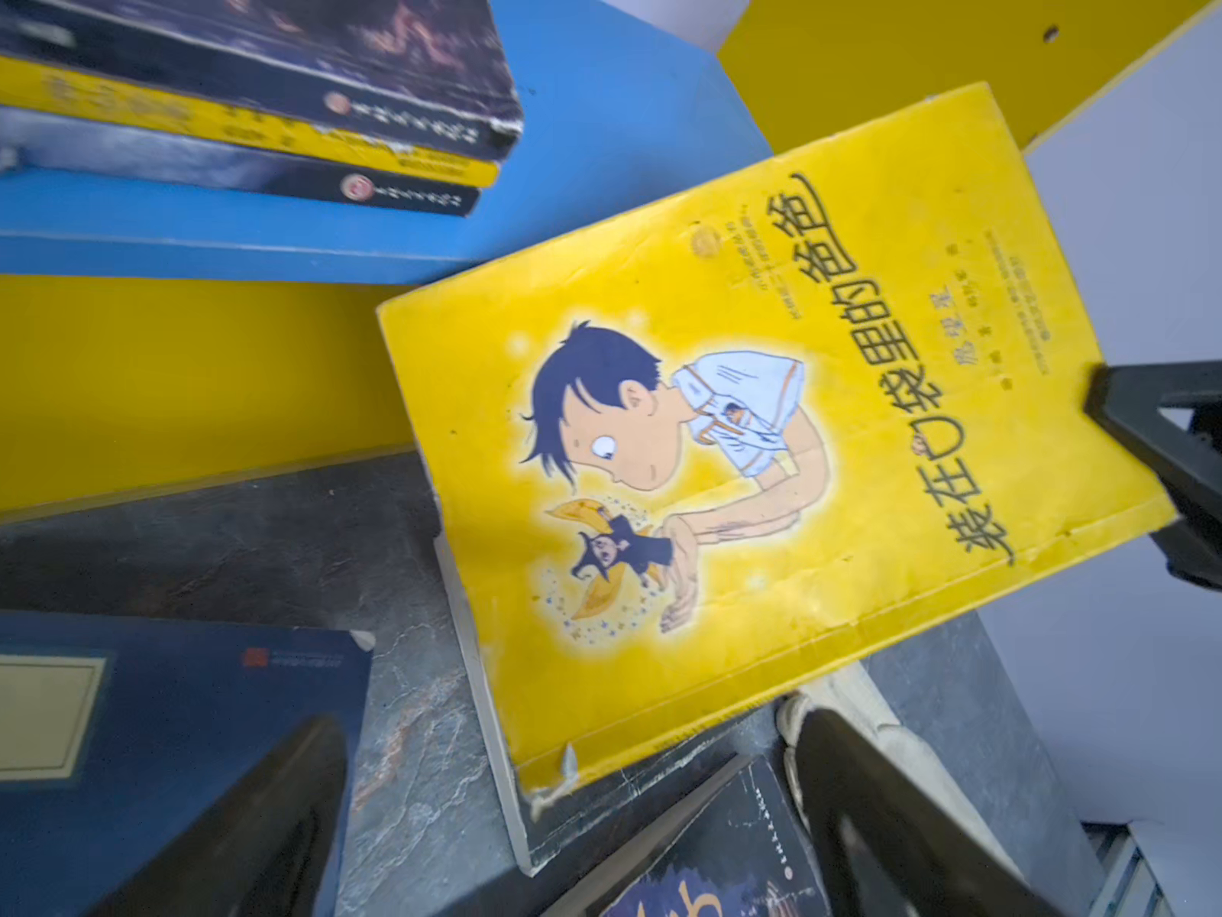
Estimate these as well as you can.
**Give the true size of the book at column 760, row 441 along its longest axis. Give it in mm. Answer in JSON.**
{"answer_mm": 204}

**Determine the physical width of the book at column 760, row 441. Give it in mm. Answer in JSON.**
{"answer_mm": 140}

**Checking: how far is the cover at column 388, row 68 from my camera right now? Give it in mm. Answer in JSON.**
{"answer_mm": 126}

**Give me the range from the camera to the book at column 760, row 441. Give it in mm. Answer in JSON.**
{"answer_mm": 153}

